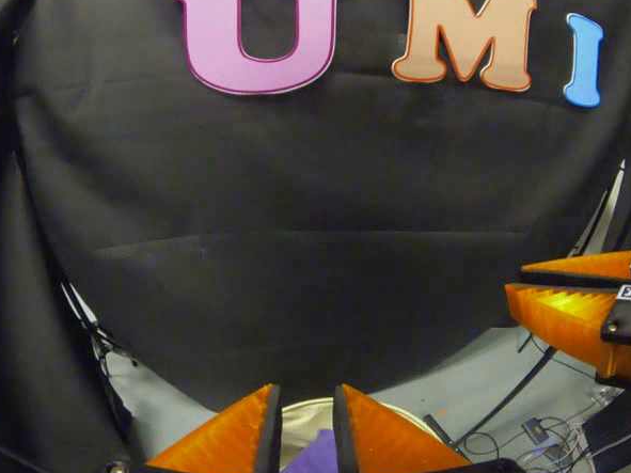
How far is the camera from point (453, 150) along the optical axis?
0.564 metres

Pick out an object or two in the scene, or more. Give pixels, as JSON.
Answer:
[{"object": "round cream laundry hamper", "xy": [298, 415]}]

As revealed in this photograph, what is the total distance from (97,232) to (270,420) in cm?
57.0

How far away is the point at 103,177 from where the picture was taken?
1.642 ft

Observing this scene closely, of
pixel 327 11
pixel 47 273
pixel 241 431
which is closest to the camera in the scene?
pixel 241 431

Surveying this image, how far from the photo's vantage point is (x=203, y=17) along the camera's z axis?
400mm

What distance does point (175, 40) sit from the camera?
41.9 centimetres

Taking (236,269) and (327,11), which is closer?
(327,11)

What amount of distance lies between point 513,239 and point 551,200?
4.96 inches

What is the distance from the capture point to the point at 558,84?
0.479 m

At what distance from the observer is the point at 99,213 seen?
524 mm

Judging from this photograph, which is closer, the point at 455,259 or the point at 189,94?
the point at 189,94

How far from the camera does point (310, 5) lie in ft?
1.373

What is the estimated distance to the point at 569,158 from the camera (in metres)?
0.532

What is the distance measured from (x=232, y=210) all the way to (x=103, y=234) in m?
0.252

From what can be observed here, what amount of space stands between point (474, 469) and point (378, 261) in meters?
0.588

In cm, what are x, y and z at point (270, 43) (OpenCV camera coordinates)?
(-6.8, -34.1, 45.0)

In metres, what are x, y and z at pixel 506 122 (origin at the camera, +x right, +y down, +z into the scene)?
(0.360, -0.244, 0.538)
